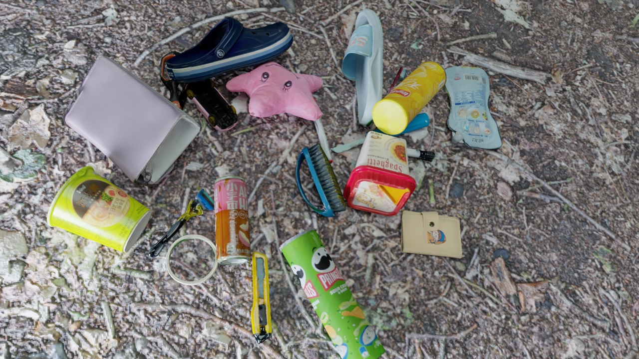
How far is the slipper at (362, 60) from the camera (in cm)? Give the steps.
Opposite edges: (364, 9), (362, 124)
True size across the view: about 23.6 cm
Size in the image = sqrt((364 - 362)^2 + (124 - 9)^2) = 115 px
Focal length: about 460 px
Distance from the camera = focal length * true size / size in the image = 460 * 23.6 / 115 = 94.4 cm
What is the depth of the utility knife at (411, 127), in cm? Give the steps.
Opposite edges: (335, 151), (429, 117)
True size across the view: about 20.3 cm
Size in the image = sqrt((429 - 335)^2 + (151 - 117)^2) = 100 px
Distance from the camera = focal length * true size / size in the image = 460 * 20.3 / 100 = 93.4 cm
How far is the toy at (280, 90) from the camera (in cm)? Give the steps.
Opposite edges: (226, 83), (320, 88)
True size across the view: about 18.2 cm
Size in the image = sqrt((320 - 226)^2 + (88 - 83)^2) = 94 px
Distance from the camera = focal length * true size / size in the image = 460 * 18.2 / 94 = 89.1 cm
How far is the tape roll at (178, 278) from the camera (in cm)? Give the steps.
Opposite edges: (165, 262), (218, 262)
True size across the view: about 8.9 cm
Size in the image = 218 - 165 = 53 px
Distance from the camera = focal length * true size / size in the image = 460 * 8.9 / 53 = 77.2 cm
